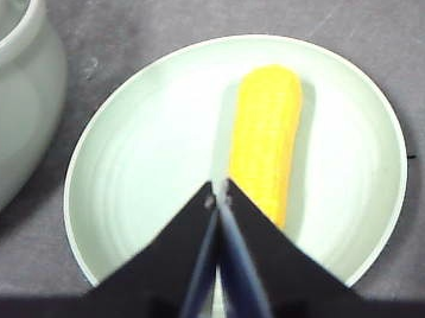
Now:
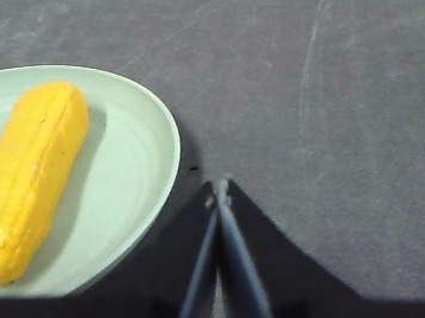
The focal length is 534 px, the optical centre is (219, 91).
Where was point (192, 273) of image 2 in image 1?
on the gripper
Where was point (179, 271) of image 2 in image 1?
on the gripper
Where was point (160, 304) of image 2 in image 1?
on the gripper
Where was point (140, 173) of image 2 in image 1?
[359, 162]
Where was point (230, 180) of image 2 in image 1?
out of view
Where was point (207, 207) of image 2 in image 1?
on the gripper
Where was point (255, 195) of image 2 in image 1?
out of view
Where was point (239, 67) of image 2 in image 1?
out of view
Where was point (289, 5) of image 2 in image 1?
out of view
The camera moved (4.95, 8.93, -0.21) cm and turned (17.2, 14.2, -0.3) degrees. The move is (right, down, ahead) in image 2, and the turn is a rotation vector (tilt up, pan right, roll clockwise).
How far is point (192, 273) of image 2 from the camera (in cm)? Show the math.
Same point in image 1: it moves with the camera, so can't triangulate
Estimated depth ~ 8.8 cm
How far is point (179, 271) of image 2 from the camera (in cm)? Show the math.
Same point in image 1: it moves with the camera, so can't triangulate
Estimated depth ~ 8.7 cm
